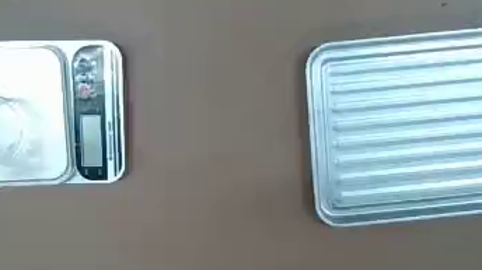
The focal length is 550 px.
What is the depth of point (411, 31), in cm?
57.3
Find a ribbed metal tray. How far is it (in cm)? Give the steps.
Location: (428, 123)
Edge pixels: (423, 33), (439, 216)
Size in the image = √((439 - 423)² + (216 - 33)²) = 184 px
Physical size ≈ 19.8 cm
Distance = focal length × physical size / size in the image = 550 × 19.8 / 184 = 59.2 cm
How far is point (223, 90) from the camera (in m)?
0.58
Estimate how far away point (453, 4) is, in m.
0.57
